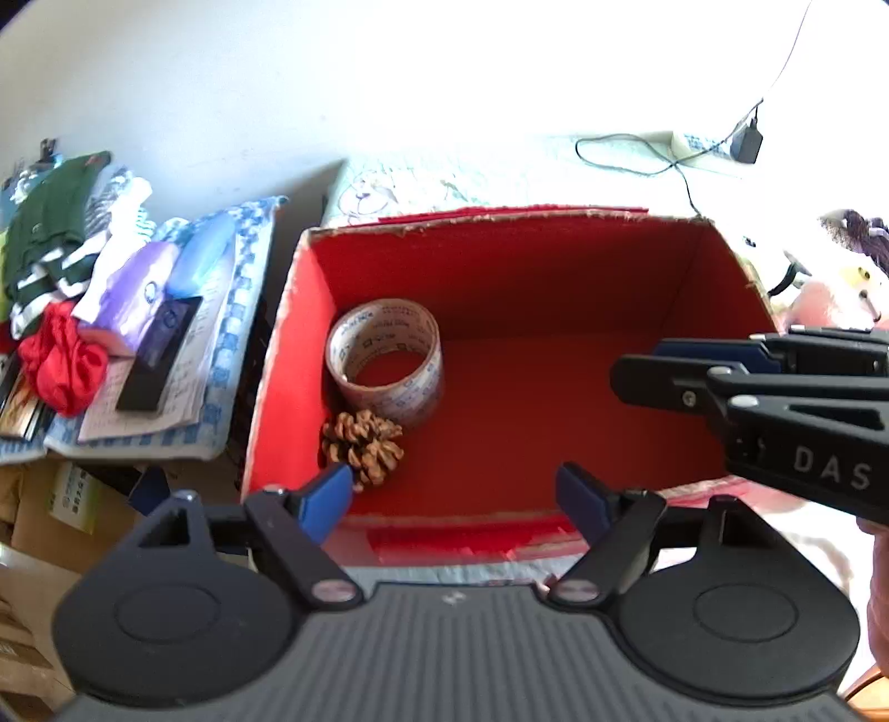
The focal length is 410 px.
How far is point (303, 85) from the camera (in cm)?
49.5
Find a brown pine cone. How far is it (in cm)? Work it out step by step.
Pixel: (359, 440)
Opposite edges: (337, 415), (390, 472)
Apparent size = √((390 - 337)² + (472 - 415)²) = 78 px
Real size ≈ 5.7 cm
Depth = focal length × real size / apparent size = 410 × 5.7 / 78 = 30.0 cm
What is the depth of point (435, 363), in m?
0.31
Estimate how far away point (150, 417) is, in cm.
36.3
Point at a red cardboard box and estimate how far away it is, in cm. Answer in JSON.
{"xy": [535, 296], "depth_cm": 34.3}
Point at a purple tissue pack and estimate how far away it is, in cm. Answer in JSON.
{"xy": [131, 301], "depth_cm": 39.5}
